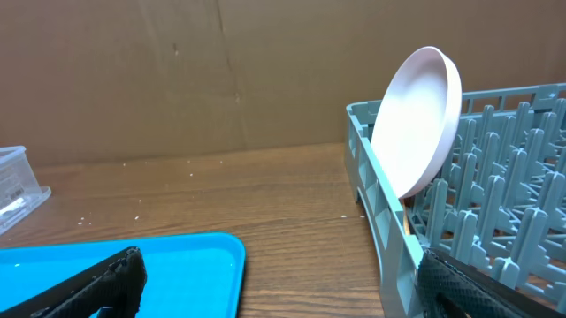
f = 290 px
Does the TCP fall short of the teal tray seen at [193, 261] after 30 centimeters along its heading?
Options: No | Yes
No
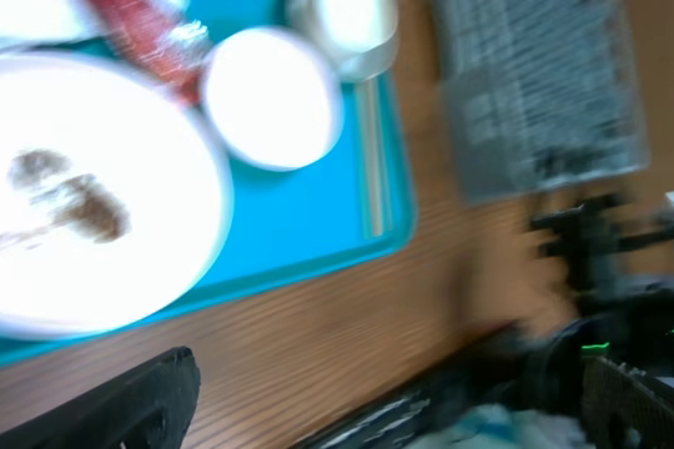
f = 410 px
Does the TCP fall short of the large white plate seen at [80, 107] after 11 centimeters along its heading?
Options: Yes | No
Yes
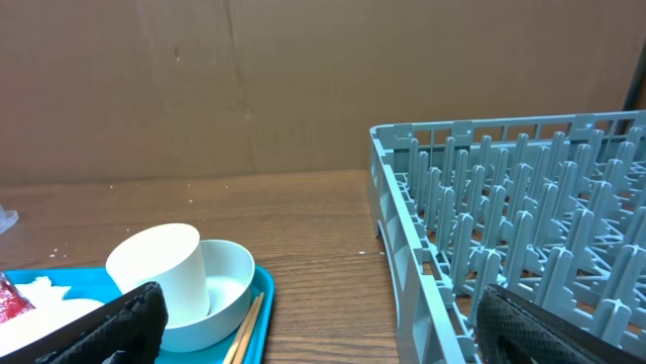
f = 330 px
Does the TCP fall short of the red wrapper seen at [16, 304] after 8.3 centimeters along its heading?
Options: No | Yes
Yes
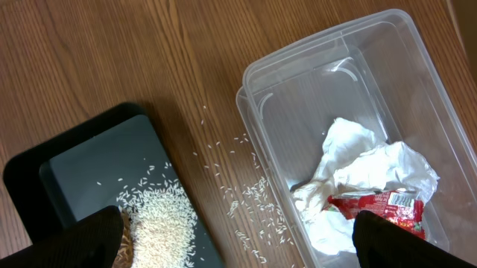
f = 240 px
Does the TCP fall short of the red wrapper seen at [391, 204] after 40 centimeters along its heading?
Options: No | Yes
No
